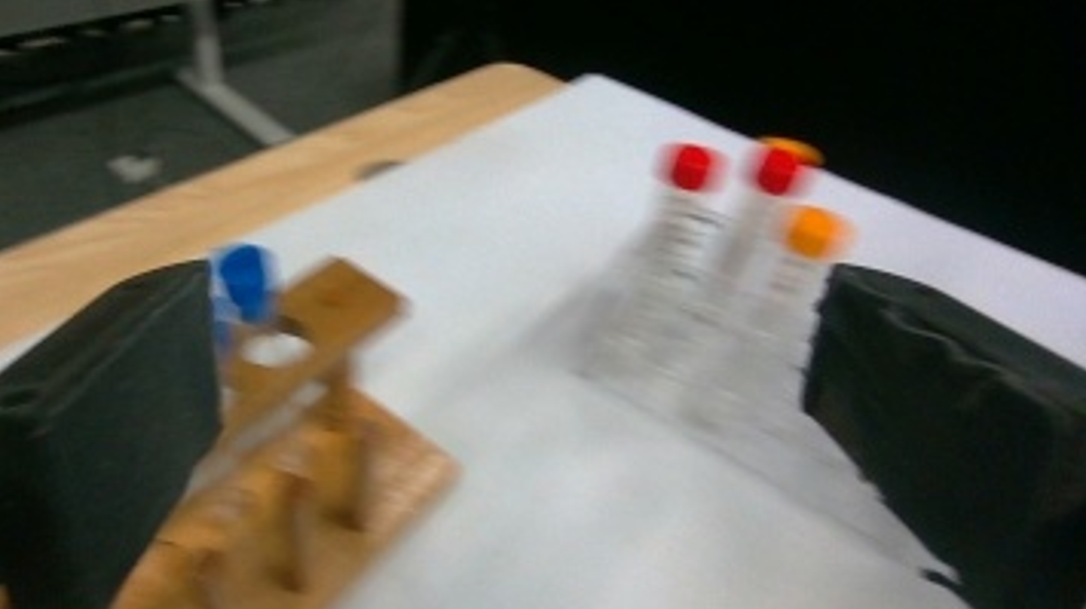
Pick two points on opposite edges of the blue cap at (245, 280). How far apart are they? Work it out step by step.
Real size: about 2.2 cm
Edge pixels: (241, 245), (251, 321)
Size in the image = sqrt((251 - 241)^2 + (321 - 245)^2) = 77 px
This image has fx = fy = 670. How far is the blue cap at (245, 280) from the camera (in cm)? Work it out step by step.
Depth = focal length * real size / size in the image = 670 * 2.2 / 77 = 19.1 cm
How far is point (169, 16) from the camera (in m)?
2.069
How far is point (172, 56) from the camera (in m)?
1.928
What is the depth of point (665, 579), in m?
0.256
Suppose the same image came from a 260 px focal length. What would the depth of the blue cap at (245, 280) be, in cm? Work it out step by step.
Depth = focal length * real size / size in the image = 260 * 2.2 / 77 = 7.4 cm
